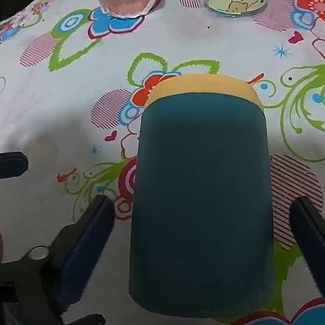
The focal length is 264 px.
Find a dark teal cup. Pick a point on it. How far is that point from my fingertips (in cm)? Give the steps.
Where the fingertips would meet: pixel (203, 201), depth: about 12.9 cm
Dark teal cup: pixel (200, 205), depth: about 9.4 cm
Forward = object depth - fingertip depth = 9.4 - 12.9 = -3.5 cm
Right of the fingertips: about -0.1 cm
Down from the fingertips: about -0.9 cm
Distance = sqrt(forward^2 + right^2 + down^2) = sqrt((-3.5)^2 + (-0.1)^2 + (-0.9)^2) = 3.6 cm
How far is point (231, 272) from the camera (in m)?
0.084
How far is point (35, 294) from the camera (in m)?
0.050
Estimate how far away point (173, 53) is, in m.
0.221
